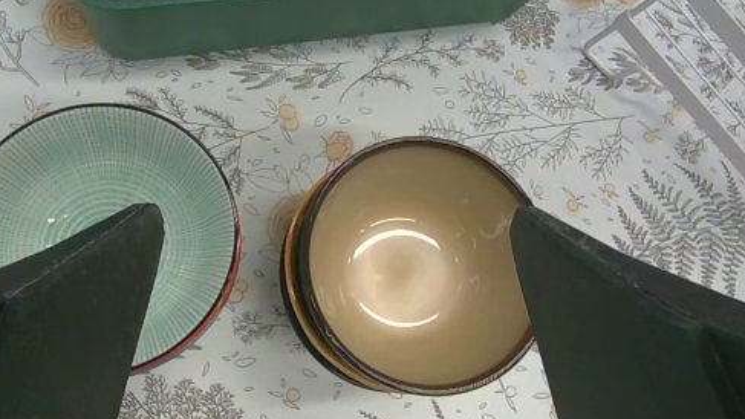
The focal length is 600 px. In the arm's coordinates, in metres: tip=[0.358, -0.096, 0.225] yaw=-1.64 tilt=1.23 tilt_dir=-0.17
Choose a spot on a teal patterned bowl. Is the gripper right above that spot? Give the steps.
Teal patterned bowl: pixel (86, 161)
Where the gripper would land: (243, 297)
Gap right in the picture ≈ -0.083 m
Gap up in the picture ≈ 0.052 m
Picture right, in the arm's axes = (cos(yaw), sin(yaw)) = (cos(-1.64), sin(-1.64)) = (-0.069, -0.998)
Picture up, in the arm's axes = (-sin(yaw), cos(yaw)) = (0.998, -0.069)
Move = gap right · picture right + gap up · picture up = -0.083 · (-0.069, -0.998) + 0.052 · (0.998, -0.069) = (0.058, 0.079) m
Target = tip + move = (0.358, -0.096) + (0.058, 0.079) = (0.416, -0.017) m
Length of the move = √(0.058² + 0.079²) = 0.098 m
Lined up (within 0.02 m)? 0.098 ≥ 0.02, so no
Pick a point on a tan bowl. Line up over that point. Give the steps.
Tan bowl: pixel (409, 283)
Where the gripper would land: (243, 297)
Gap right in the picture ≈ 0.077 m
Gap up in the picture ≈ 0.003 m
Picture right, in the arm's axes = (cos(yaw), sin(yaw)) = (cos(-1.64), sin(-1.64)) = (-0.069, -0.998)
Picture up, in the arm's axes = (-sin(yaw), cos(yaw)) = (0.998, -0.069)
Move = gap right · picture right + gap up · picture up = 0.077 · (-0.069, -0.998) + 0.003 · (0.998, -0.069) = (-0.002, -0.077) m
Target = tip + move = (0.358, -0.096) + (-0.002, -0.077) = (0.356, -0.173) m
Length of the move = √((-0.002)² + (-0.077)²) = 0.077 m
Already lined up (within 0.02 m)? 0.077 ≥ 0.02, so no
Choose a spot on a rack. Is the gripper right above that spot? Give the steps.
Rack: pixel (739, 34)
Where the gripper would land: (243, 297)
Gap right in the picture ≈ 0.256 m
Gap up in the picture ≈ 0.140 m
Picture right, in the arm's axes = (cos(yaw), sin(yaw)) = (cos(-1.64), sin(-1.64)) = (-0.069, -0.998)
Picture up, in the arm's axes = (-sin(yaw), cos(yaw)) = (0.998, -0.069)
Move = gap right · picture right + gap up · picture up = 0.256 · (-0.069, -0.998) + 0.140 · (0.998, -0.069) = (0.122, -0.265) m
Target = tip + move = (0.358, -0.096) + (0.122, -0.265) = (0.480, -0.361) m
Length of the move = √(0.122² + (-0.265)²) = 0.292 m
Lined up (within 0.02 m)? 0.292 ≥ 0.02, so no
